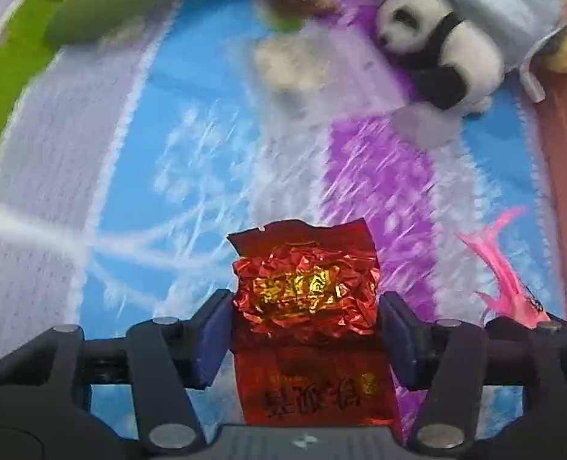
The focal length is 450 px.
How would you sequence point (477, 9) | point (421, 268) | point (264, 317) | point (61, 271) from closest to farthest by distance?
point (264, 317) < point (61, 271) < point (421, 268) < point (477, 9)

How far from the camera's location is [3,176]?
0.642 ft

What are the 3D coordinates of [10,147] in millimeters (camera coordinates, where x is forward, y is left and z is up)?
(202, 142, 40)

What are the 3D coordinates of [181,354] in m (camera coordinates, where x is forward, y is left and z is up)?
(0.102, 0.024, -0.029)

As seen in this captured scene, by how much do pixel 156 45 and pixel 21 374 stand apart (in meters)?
0.238

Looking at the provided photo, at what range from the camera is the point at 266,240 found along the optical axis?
0.157m

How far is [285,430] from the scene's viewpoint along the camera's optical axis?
6.5 cm

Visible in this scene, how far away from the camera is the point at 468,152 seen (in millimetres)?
322

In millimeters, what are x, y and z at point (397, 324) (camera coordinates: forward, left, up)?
(122, -31, -27)

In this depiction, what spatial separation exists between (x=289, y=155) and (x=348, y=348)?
151 mm

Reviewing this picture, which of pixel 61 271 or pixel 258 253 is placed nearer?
pixel 258 253

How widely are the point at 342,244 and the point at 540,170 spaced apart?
0.286m

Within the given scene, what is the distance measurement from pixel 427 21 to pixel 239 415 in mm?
288

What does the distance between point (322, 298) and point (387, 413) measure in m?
0.046

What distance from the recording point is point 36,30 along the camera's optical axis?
0.783 ft

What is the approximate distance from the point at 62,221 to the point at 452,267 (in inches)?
8.88

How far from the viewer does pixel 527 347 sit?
91mm

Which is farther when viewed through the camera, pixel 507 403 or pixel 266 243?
pixel 507 403

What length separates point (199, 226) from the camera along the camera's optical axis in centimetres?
23.2

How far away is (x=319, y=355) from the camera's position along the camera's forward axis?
0.143 m

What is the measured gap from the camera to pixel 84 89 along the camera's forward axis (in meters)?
0.235

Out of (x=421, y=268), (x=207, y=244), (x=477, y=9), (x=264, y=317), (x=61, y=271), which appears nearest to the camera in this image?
(x=264, y=317)

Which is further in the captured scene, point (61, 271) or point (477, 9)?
point (477, 9)
